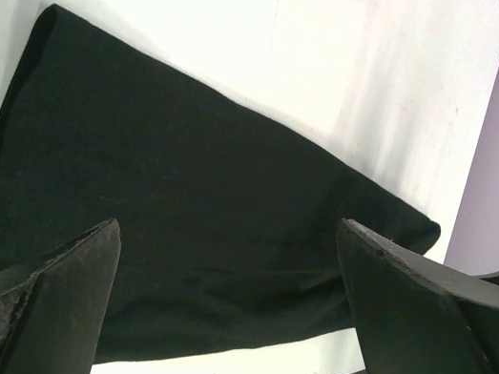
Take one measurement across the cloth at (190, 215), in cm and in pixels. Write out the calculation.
Physical size ≈ 21.2 cm
Edges: (114, 360), (247, 110)
Size in the image = √((247 - 114)² + (360 - 110)²) = 283 px
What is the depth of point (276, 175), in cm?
34.4
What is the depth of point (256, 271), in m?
0.346
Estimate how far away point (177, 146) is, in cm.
26.6
